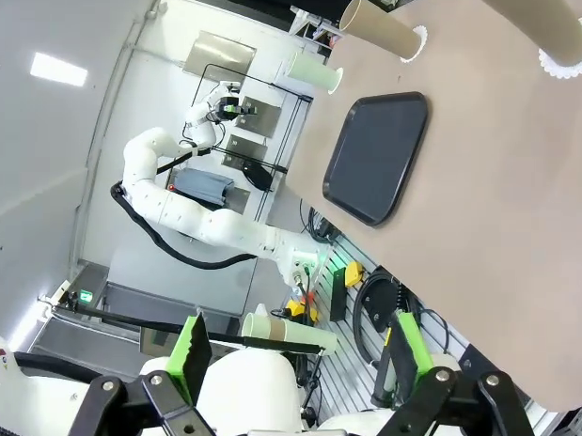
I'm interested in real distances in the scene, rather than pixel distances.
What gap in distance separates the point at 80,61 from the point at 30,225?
158.4cm

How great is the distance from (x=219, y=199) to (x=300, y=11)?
2.484m

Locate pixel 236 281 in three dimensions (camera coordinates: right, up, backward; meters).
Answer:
(-0.765, -0.888, -4.693)

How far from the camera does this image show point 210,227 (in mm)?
1006

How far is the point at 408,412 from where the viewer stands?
0.243 ft

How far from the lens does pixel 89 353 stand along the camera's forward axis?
9.537 feet

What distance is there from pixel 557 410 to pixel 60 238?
14.096 feet

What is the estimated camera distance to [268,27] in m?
4.079

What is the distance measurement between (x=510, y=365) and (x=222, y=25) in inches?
184.57

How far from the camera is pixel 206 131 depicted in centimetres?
128.3

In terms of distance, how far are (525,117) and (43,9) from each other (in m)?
2.703

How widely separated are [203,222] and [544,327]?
3.002 feet

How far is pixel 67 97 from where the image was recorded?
2.533 m

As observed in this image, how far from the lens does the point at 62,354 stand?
267.8cm

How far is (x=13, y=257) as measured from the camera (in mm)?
2237

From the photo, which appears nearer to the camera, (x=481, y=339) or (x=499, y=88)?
(x=481, y=339)

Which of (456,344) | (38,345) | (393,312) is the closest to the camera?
(456,344)

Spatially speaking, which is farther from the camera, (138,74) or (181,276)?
(181,276)

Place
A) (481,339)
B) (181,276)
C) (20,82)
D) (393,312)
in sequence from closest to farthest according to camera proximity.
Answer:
1. (481,339)
2. (393,312)
3. (20,82)
4. (181,276)

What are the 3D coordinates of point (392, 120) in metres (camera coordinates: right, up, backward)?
(0.203, 0.196, -0.646)

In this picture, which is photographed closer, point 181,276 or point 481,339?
point 481,339

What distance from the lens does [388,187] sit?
60.2cm

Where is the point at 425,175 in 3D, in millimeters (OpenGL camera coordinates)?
(213, 69, -511)
